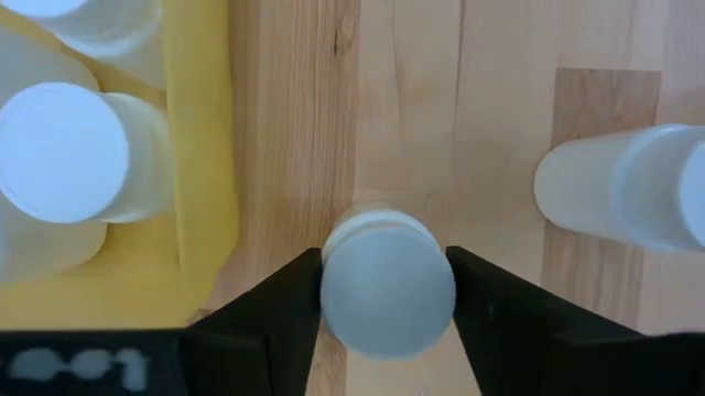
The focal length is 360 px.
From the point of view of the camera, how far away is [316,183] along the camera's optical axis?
0.160m

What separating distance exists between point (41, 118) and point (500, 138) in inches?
6.25

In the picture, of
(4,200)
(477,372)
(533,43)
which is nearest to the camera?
(477,372)

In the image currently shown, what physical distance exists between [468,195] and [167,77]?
0.124 m

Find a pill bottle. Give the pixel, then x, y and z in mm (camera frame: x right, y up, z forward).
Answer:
(387, 283), at (8, -21, 90)

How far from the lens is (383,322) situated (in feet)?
0.297

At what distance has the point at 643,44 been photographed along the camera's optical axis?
0.155 metres

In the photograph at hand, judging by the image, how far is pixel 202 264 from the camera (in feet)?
0.361

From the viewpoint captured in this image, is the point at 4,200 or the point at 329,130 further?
the point at 329,130

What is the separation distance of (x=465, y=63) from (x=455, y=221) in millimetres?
70

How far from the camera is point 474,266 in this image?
3.52 inches

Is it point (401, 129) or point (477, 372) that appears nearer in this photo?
point (477, 372)

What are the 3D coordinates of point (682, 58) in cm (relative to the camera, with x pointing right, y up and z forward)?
(14.4, 6.3, 15.5)

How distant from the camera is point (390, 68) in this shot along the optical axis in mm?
156

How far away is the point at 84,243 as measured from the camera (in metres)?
0.144

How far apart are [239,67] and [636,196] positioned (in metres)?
0.154

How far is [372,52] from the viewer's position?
0.156 meters

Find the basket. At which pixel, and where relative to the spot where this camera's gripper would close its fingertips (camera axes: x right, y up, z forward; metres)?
(204, 165), offset (-0.060, 0.031, 0.007)

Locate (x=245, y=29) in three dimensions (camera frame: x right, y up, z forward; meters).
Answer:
(-0.048, 0.076, 0.155)
